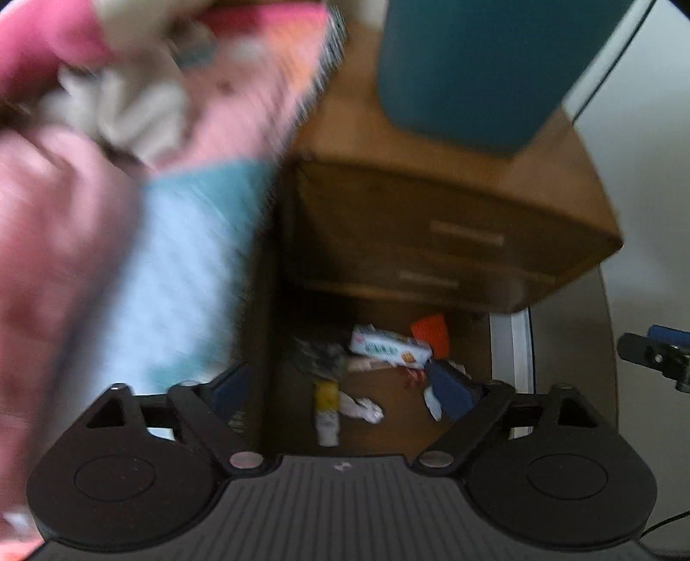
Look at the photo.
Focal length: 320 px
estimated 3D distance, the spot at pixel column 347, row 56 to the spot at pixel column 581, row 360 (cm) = 65.6
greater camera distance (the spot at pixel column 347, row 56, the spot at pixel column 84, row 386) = spot at pixel column 347, row 56
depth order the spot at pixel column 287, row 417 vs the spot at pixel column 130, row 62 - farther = spot at pixel column 287, row 417
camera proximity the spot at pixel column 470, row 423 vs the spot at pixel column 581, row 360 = spot at pixel column 470, row 423
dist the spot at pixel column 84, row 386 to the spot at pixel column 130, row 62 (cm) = 26.6
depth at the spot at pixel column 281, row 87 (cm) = 32.3
